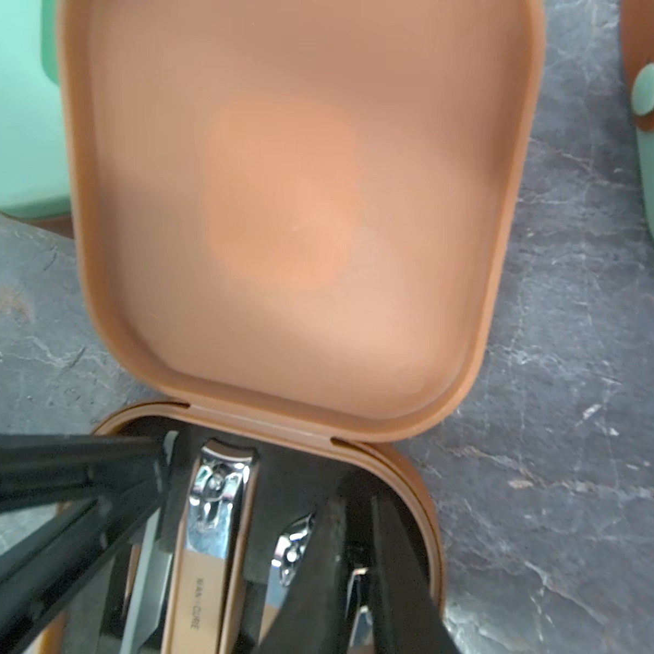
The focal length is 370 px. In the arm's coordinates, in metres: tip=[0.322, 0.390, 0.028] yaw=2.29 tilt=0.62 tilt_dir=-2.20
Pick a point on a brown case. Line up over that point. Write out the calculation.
Brown case: at (297, 144)
Spot straight below the gripper: (364, 520)
Gap right in the picture ≈ -0.012 m
Gap up in the picture ≈ 0.086 m
Picture right, in the arm's axes = (cos(yaw), sin(yaw)) = (cos(2.29), sin(2.29)) = (-0.659, 0.752)
Picture up, in the arm's axes = (-sin(yaw), cos(yaw)) = (-0.752, -0.659)
Move = gap right * picture right + gap up * picture up = -0.012 * (-0.659, 0.752) + 0.086 * (-0.752, -0.659) = (-0.057, -0.066) m
Goal = tip + move = (0.322, 0.390) + (-0.057, -0.066) = (0.265, 0.324) m
Distance to move = sqrt((-0.057)^2 + (-0.066)^2) = 0.087 m
Already lined up (within 0.02 m)? 0.087 >= 0.02, so no
